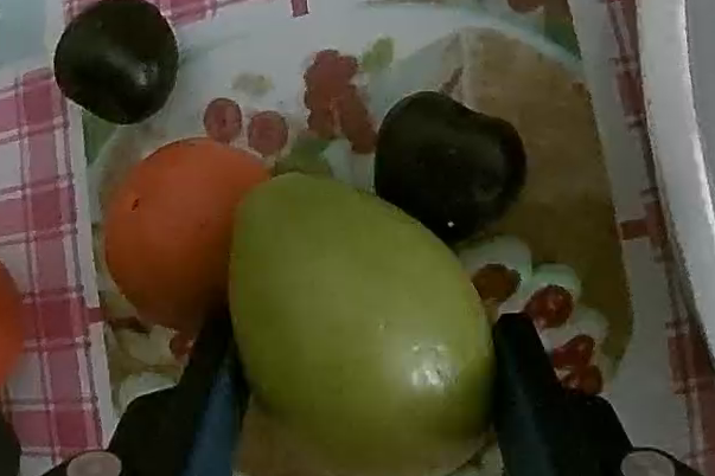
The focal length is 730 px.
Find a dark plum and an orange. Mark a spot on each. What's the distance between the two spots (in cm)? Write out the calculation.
Dark plum: pixel (451, 166), depth: about 12.5 cm
Orange: pixel (176, 229), depth: about 12.3 cm
Offset across the image: about 4.9 cm
Depth offset = 12.5 - 12.3 = 0.2 cm
Straight-line distance = sqrt(offset across the image^2 + depth offset^2) = sqrt(4.9^2 + 0.2^2) = 4.9 cm
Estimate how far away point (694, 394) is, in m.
0.124
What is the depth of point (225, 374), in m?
0.103
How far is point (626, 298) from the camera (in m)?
0.130
